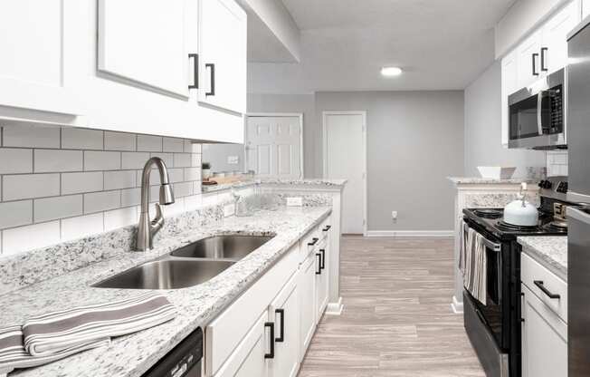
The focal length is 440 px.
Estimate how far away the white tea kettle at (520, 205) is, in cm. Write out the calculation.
Edges: (522, 182), (522, 226)
Physical size ≈ 22.6 cm
Size in pixels = 226 - 182 = 44 px
Distance = focal length × physical size / size in pixels = 440 × 22.6 / 44 = 226.0 cm
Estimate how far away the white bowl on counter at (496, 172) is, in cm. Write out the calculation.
Edges: (477, 169), (515, 170)
Physical size ≈ 31.1 cm
Size in pixels = √((515 - 477)² + (170 - 169)²) = 38 px
Distance = focal length × physical size / size in pixels = 440 × 31.1 / 38 = 360.1 cm
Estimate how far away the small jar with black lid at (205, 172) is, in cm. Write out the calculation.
Edges: (205, 162), (206, 180)
Physical size ≈ 10.9 cm
Size in pixels = √((206 - 205)² + (180 - 162)²) = 18 px
Distance = focal length × physical size / size in pixels = 440 × 10.9 / 18 = 266.4 cm
